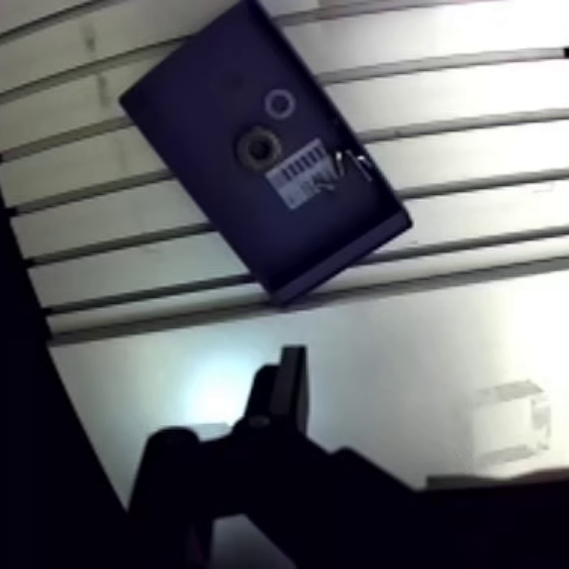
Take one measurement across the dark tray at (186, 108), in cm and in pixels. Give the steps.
Real size ≈ 12.9 cm
Opposite edges: (199, 205), (335, 106)
Apparent size = √((335 - 199)² + (205 - 106)²) = 168 px
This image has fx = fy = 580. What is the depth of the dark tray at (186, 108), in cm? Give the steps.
Depth = focal length · real size / apparent size = 580 · 12.9 / 168 = 44.5 cm
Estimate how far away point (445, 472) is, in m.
0.560
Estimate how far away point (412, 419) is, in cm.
53.1
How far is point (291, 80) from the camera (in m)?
0.410
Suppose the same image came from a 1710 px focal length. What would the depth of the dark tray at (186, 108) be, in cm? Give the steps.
Depth = focal length · real size / apparent size = 1710 · 12.9 / 168 = 131.3 cm
